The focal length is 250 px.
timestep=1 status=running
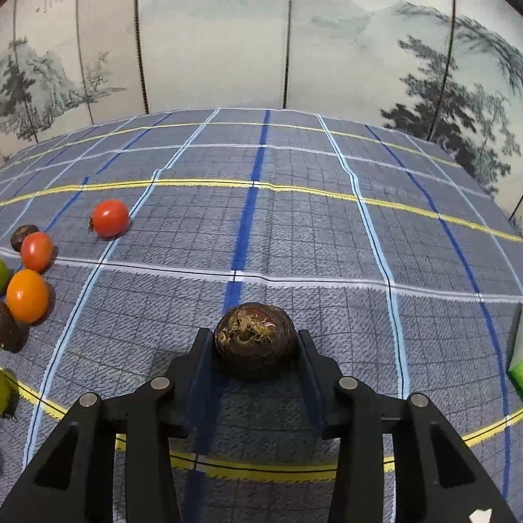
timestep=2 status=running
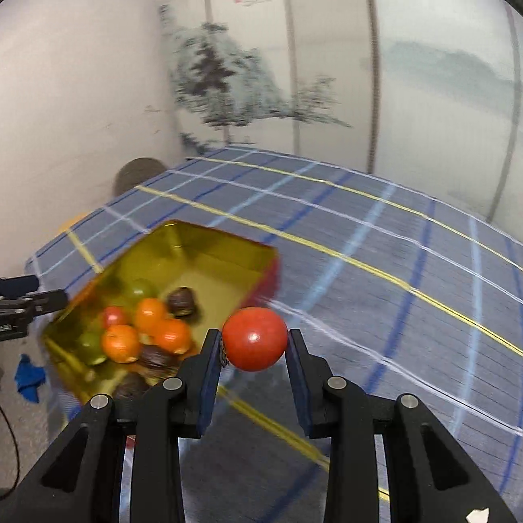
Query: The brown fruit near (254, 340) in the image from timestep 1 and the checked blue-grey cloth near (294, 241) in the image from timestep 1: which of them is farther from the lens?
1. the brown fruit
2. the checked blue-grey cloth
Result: 2
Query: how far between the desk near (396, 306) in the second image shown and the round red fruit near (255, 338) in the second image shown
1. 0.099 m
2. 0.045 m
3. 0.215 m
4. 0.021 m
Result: 3
